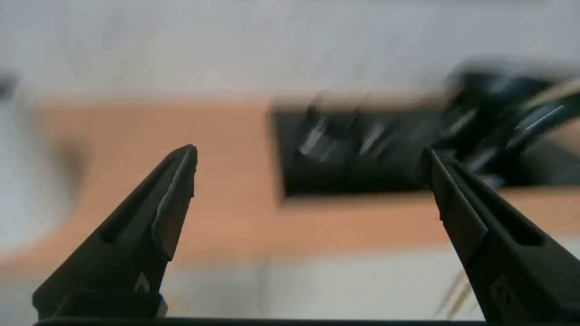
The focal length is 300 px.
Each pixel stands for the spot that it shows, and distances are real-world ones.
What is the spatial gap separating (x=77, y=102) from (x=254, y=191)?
1.861 feet

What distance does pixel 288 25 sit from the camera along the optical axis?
84.9 cm

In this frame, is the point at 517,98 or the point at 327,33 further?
the point at 327,33

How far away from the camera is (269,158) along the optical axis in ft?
1.96

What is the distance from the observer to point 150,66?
0.87 meters

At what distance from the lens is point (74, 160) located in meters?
0.56

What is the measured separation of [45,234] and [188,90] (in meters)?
0.53

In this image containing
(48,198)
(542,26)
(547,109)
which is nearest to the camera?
(48,198)

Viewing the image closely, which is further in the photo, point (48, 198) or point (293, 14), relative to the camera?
point (293, 14)

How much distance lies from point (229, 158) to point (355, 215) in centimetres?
26.6

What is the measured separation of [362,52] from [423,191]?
558 mm

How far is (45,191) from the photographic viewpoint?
416 mm

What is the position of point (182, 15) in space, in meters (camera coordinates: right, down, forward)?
(-0.283, -0.390, 0.797)

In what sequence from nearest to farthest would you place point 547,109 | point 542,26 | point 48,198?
point 48,198 → point 547,109 → point 542,26

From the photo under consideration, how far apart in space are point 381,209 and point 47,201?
51.0 centimetres

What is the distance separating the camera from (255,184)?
532 millimetres

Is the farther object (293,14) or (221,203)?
(293,14)

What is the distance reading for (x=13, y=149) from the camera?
1.212ft

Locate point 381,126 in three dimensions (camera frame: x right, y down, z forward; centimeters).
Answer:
(22.2, -8.1, 70.0)

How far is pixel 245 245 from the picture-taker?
43.2 cm

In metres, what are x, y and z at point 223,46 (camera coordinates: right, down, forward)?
(-0.187, -0.331, 0.861)

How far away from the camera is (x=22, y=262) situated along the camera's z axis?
0.40 metres

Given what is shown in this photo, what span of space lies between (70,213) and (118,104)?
379 mm
